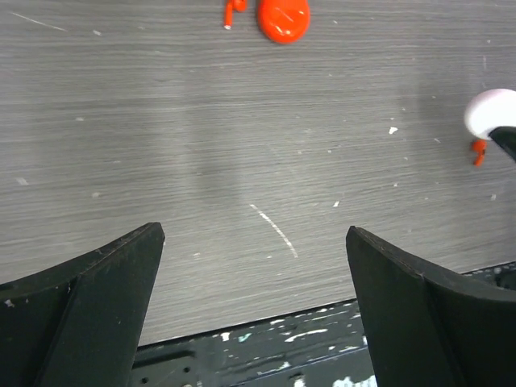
[request] The white case at 492,113 - right of the hand or not? Reply YES or NO.
[reply] YES
[request] The red case at 282,18 - right of the hand or not? Reply YES or NO.
[reply] YES
[request] How much do the fingers need to go left or right to get in line with the small red earbud at 480,150? Roughly is fine.
[reply] I'd say 274 mm right.
